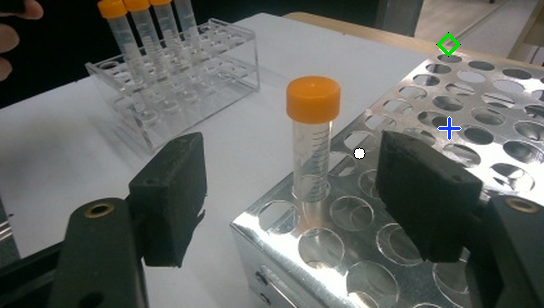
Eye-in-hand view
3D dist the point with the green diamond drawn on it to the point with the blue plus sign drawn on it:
2343 mm
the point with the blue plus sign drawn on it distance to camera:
166 mm
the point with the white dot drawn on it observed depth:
156 mm
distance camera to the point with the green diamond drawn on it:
2026 mm
